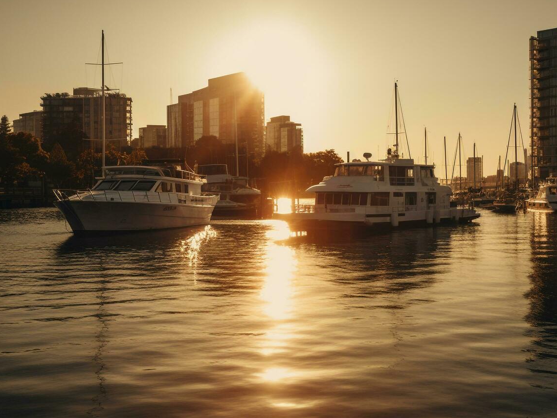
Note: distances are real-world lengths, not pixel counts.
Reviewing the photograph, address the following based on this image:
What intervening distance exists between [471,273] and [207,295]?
11.0 m

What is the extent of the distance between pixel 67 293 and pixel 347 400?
13.8m

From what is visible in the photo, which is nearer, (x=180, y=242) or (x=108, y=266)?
(x=108, y=266)

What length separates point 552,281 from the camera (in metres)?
23.0

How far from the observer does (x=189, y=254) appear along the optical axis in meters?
34.1

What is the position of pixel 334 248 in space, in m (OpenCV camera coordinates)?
(3.25, 2.28, 37.63)

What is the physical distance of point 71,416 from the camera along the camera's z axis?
9.40m

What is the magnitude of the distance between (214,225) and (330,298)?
140ft

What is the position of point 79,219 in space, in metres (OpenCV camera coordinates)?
(-13.34, 0.71, 45.35)

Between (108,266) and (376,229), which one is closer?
(108,266)

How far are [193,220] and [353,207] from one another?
15.6m

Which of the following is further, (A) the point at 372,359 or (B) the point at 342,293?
(B) the point at 342,293

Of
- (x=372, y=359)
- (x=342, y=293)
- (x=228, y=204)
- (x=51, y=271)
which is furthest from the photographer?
(x=228, y=204)

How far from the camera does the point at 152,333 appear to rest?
587 inches

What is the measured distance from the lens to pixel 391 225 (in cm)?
5011

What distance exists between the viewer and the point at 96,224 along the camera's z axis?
45.9 m

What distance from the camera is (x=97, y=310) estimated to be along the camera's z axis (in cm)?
1812

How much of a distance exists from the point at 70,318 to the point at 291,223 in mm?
29986

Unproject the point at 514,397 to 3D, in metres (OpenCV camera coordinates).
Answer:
(3.60, 2.87, 9.72)

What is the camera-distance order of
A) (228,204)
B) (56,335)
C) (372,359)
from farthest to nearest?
1. (228,204)
2. (56,335)
3. (372,359)

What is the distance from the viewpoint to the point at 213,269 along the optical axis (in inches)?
1085

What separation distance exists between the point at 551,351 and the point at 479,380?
9.11 feet

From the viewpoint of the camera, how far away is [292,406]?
9.55 meters
